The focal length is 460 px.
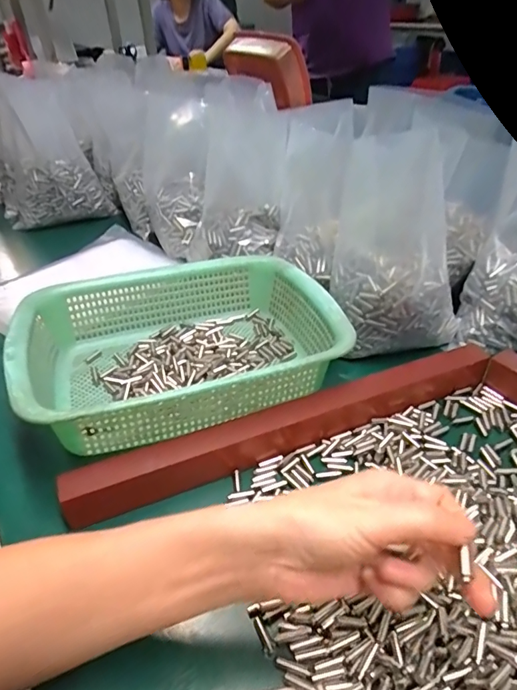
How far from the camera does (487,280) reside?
19.39 inches

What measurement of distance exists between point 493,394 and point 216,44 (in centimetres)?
209.3

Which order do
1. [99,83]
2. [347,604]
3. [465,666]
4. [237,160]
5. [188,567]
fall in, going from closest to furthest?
1. [188,567]
2. [465,666]
3. [347,604]
4. [237,160]
5. [99,83]

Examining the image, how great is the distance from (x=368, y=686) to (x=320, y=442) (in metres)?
0.185

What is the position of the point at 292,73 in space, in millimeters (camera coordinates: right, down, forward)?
(89, -716, 1218)

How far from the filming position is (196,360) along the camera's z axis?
19.47 inches

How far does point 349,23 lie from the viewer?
4.908ft

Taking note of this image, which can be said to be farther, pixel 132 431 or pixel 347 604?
pixel 132 431

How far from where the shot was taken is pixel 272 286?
1.817ft

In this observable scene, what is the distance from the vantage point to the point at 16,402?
0.336m

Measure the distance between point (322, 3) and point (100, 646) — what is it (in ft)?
5.689

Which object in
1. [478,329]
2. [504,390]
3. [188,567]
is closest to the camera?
[188,567]

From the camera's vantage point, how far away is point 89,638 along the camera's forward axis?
244mm

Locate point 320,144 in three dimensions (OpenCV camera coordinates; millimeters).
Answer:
(62, -202, 464)

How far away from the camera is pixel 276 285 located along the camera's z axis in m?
0.550

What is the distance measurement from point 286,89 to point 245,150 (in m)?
0.745

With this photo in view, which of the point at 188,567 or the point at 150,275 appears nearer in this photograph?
the point at 188,567

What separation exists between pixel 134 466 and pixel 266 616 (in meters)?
0.141

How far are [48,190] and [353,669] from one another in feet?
2.528

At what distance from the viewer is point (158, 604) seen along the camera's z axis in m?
0.239

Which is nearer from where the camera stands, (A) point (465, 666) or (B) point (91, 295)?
(A) point (465, 666)

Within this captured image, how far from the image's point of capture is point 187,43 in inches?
81.97

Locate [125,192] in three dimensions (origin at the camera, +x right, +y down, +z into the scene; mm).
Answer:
(-224, -258, 782)
